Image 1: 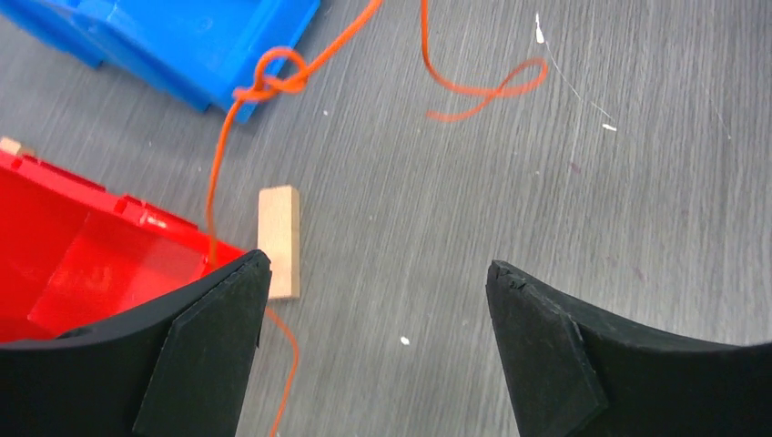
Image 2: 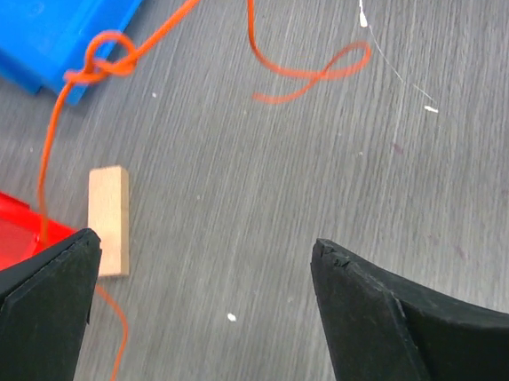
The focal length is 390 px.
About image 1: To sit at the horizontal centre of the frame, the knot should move right.
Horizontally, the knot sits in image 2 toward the left.
